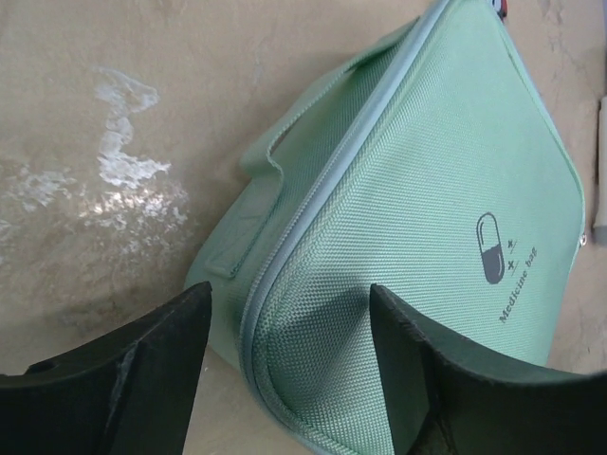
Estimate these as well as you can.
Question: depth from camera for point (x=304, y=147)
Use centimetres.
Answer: 18.3 centimetres from the camera.

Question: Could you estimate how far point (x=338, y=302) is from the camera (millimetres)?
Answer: Depth: 144 millimetres.

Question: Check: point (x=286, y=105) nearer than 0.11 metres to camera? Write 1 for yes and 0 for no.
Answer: 0

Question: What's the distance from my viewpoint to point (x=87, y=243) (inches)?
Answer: 6.9 inches, roughly.

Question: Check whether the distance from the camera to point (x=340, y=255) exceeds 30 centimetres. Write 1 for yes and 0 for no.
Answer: 0

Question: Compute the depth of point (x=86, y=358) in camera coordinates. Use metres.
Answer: About 0.076 metres from the camera.

